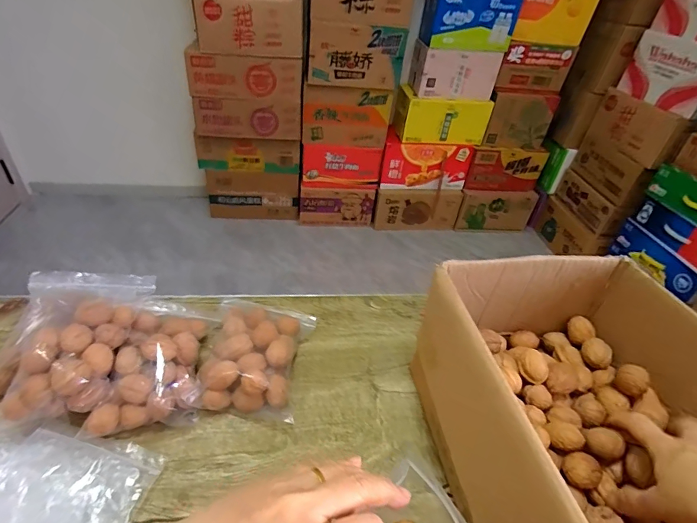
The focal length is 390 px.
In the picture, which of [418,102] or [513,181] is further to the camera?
[513,181]

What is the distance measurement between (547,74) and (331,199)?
40.85 inches

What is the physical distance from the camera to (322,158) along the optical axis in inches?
69.56

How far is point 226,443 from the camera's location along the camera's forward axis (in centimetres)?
44.0

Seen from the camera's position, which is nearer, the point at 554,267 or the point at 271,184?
the point at 554,267

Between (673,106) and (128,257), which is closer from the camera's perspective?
(673,106)

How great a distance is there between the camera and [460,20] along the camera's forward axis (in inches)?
60.18

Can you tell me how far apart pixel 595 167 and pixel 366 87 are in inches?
40.06

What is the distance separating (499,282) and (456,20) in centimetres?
142.9

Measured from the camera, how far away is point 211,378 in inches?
17.61

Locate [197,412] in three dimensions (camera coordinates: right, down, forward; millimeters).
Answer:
(-181, 180, 457)

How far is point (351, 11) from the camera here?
4.680ft

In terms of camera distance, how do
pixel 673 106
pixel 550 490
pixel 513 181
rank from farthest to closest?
pixel 513 181, pixel 673 106, pixel 550 490

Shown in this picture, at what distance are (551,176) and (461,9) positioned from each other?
2.840 feet

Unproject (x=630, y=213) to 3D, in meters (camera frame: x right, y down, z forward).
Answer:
(1.087, -0.185, 1.598)

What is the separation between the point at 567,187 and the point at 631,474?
1740 mm

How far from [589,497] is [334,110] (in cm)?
155.1

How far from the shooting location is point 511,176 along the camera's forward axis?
1873mm

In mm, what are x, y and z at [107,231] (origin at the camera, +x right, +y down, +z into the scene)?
(-1062, -134, 1653)

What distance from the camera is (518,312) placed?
0.531m

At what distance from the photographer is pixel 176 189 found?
1.783 m

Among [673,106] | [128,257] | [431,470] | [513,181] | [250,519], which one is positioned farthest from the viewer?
[513,181]

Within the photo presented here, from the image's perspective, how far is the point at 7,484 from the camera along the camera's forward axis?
0.359 meters
